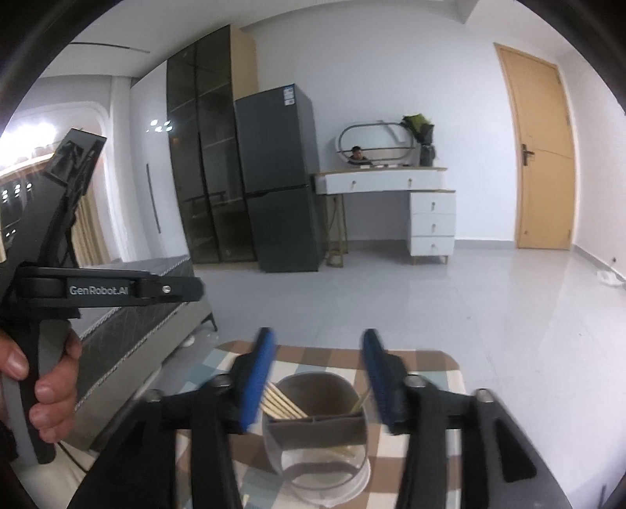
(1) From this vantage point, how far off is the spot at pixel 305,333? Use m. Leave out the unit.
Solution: 1.17
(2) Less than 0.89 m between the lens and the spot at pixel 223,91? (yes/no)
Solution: no
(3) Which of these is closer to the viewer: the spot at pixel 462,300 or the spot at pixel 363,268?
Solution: spot at pixel 462,300
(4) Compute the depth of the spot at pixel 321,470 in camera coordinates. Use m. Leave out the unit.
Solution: 0.20
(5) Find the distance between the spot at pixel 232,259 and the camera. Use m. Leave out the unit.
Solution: 2.08
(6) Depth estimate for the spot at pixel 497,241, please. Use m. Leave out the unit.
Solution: 1.85
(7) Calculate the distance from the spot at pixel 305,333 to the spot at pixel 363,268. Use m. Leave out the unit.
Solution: 0.82
